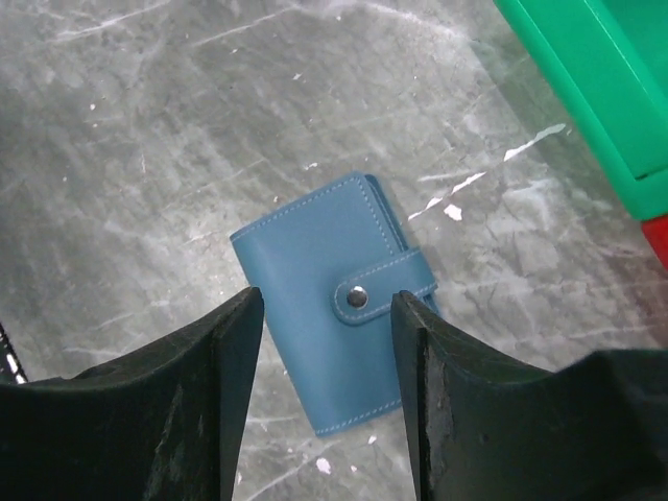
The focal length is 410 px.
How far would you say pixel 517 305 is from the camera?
0.191m

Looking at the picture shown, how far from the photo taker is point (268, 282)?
0.629 feet

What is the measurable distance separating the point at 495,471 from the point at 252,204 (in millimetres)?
178

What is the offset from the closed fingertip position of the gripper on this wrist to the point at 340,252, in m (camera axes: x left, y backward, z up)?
(-0.003, -0.035, 0.015)

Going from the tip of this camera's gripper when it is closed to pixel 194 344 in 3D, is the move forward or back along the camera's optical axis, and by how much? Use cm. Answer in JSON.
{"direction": "back", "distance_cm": 5.6}

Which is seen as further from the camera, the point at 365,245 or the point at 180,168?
the point at 180,168

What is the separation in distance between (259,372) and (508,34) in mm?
207

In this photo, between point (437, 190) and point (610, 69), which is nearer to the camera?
point (610, 69)

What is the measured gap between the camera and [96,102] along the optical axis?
23.2cm

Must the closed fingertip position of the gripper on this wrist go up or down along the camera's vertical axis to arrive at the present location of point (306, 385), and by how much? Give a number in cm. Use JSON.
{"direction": "down", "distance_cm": 4.7}

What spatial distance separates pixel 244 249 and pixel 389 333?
0.077 m

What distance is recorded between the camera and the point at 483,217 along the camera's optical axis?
194 millimetres

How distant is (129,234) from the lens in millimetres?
227

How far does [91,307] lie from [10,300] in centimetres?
5.5

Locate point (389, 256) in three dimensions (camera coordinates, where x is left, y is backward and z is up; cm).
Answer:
(-2.1, -18.1, -0.4)

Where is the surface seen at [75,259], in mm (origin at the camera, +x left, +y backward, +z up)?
(153, -233, -7)

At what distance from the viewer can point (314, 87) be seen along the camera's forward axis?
20.9 centimetres

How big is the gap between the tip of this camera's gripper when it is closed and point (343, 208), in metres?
0.050

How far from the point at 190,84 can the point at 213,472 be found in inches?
7.73

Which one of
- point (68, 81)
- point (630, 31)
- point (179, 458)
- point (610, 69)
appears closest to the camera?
point (179, 458)

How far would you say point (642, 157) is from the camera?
14.9cm

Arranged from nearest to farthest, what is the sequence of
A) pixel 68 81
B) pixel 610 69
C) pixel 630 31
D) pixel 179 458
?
pixel 179 458 < pixel 610 69 < pixel 630 31 < pixel 68 81

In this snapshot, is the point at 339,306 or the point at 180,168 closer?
the point at 339,306

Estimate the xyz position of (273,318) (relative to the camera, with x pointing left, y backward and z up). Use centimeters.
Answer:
(3.2, -19.2, -3.3)

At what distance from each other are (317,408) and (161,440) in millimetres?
126

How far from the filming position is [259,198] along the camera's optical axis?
214mm

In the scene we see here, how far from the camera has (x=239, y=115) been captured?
8.52 inches
